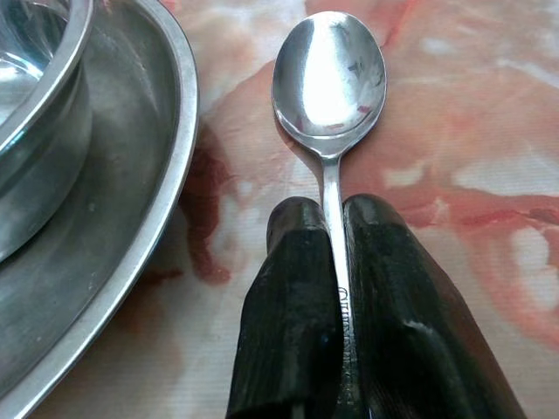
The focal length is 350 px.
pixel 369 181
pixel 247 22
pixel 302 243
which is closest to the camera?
pixel 302 243

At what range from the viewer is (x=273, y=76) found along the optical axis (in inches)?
4.89

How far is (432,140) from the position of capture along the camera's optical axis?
0.12m

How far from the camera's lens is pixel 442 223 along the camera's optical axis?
4.09 inches

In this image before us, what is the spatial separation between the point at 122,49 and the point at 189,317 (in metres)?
0.09

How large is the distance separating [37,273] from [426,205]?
0.12 metres

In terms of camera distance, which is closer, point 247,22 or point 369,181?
point 369,181

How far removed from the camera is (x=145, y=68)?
114 mm

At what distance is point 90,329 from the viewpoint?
6.3 cm

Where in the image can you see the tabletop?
(488, 132)

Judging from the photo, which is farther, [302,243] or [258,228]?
[258,228]

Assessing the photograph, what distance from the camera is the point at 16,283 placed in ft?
0.34

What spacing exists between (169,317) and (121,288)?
34mm

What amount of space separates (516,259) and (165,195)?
0.304ft

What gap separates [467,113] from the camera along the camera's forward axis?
12.5 cm

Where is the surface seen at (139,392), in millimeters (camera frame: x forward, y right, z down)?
(83, -33, 44)

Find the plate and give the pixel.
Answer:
(132,226)

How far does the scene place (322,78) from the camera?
119 mm

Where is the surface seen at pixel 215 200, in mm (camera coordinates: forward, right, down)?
(111, -20, -2)
